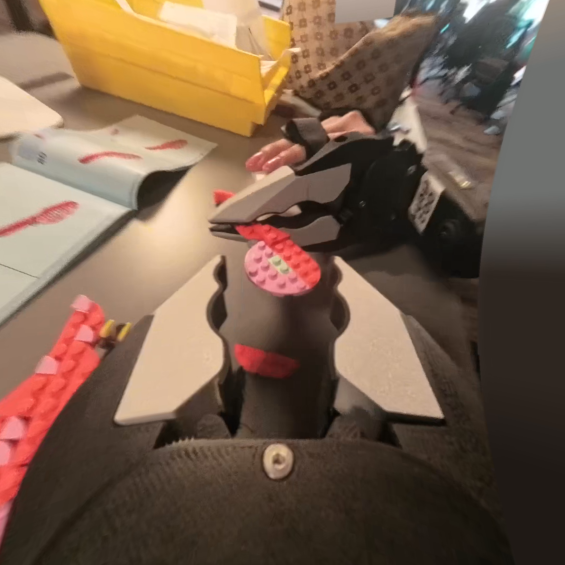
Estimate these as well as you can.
**Okay, the spot at pixel (290,103) versus the loose red curved plate at (263,360): which one's closer to the camera? Answer in a sentence.**
Of the loose red curved plate at (263,360) and the spot at pixel (290,103), the one nearer the lens is the loose red curved plate at (263,360).

**Which lies at the greater depth: the yellow bin at (173,52) or the open instruction booklet at (56,209)? Answer in a sentence.**
Given the yellow bin at (173,52) and the open instruction booklet at (56,209), the farther one from the lens is the yellow bin.

**Compare the depth of the spot at pixel (360,383) and the spot at pixel (119,335); which is closer to the camera? Answer in a sentence.**
Weighing the spot at pixel (360,383) against the spot at pixel (119,335) for camera distance, the nearer is the spot at pixel (360,383).

**Determine whether the spot at pixel (110,288) is positioned farther from the camera than the small brick assembly at (281,269). Reply YES or NO.**
YES

**What's the camera's distance to the spot at pixel (428,3)? In centimetres, please. Answer in a sentence.**
Relative to the camera, the spot at pixel (428,3) sits at a depth of 166.6 cm.

**The spot at pixel (244,149) — depth? In centimetres, please. Answer in a sentence.**
From the lens, the spot at pixel (244,149) is about 37.4 cm away.

